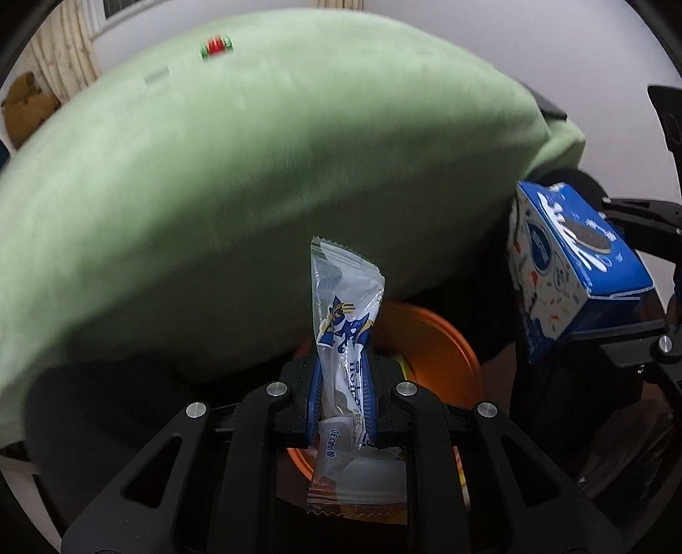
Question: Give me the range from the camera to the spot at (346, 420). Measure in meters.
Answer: 0.085m.

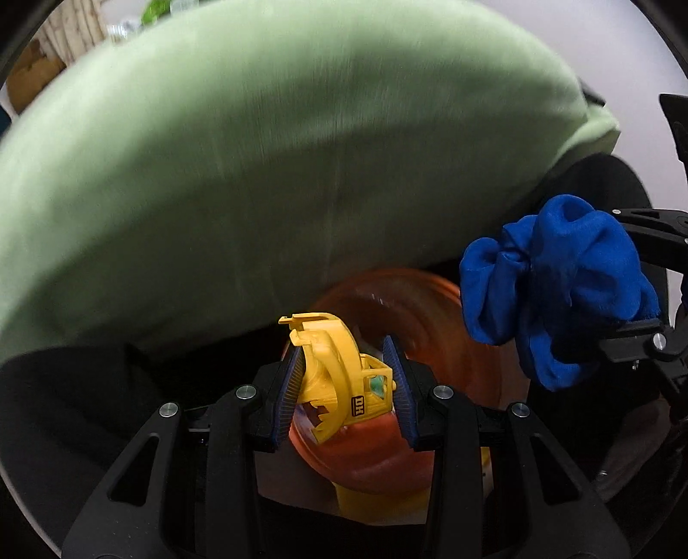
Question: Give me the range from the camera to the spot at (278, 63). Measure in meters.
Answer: 0.072m.

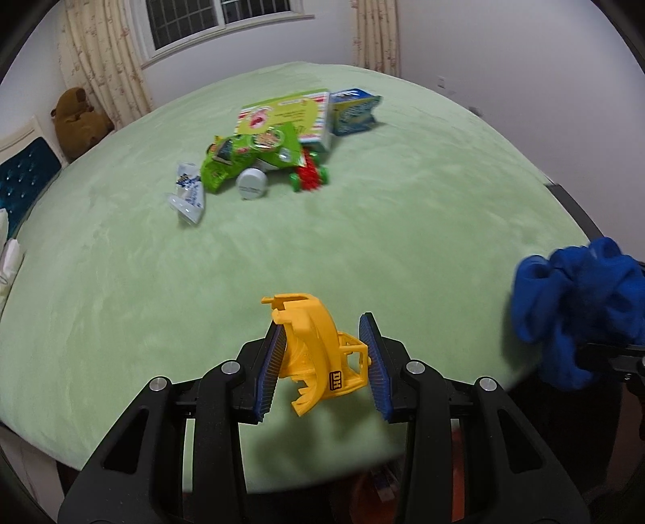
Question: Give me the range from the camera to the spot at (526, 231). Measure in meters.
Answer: 0.184m.

